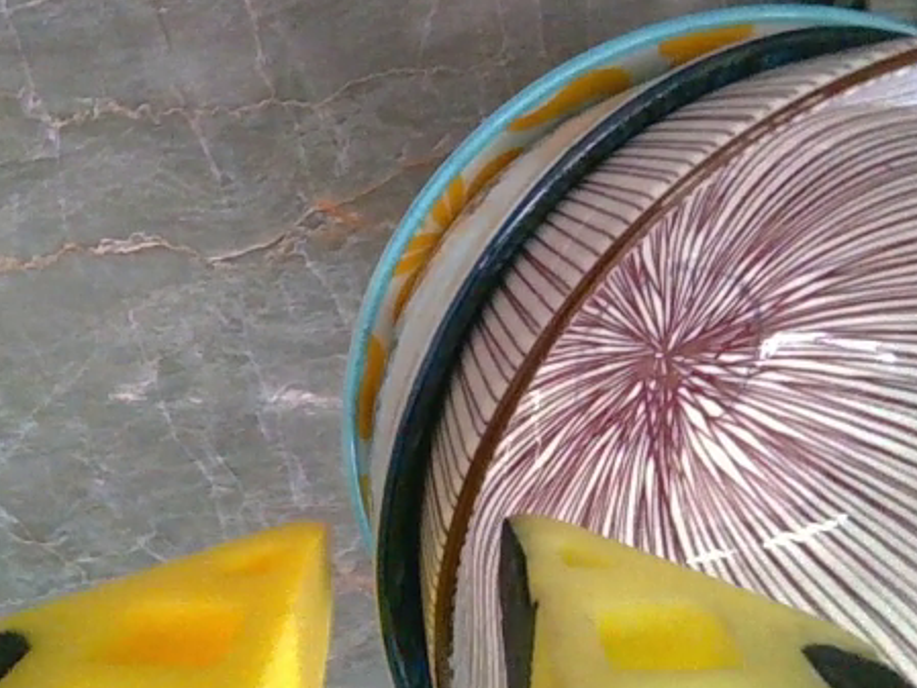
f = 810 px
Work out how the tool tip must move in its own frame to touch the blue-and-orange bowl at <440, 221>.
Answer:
Move 4 millimetres right, 29 millimetres up and 32 millimetres forward.
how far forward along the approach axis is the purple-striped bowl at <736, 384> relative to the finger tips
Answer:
Roughly 50 millimetres.
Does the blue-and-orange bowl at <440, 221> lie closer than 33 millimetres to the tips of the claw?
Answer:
Nope
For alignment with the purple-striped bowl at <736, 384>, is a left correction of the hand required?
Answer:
Nope
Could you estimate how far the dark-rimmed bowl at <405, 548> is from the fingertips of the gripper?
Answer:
The dark-rimmed bowl at <405, 548> is 3 millimetres away.
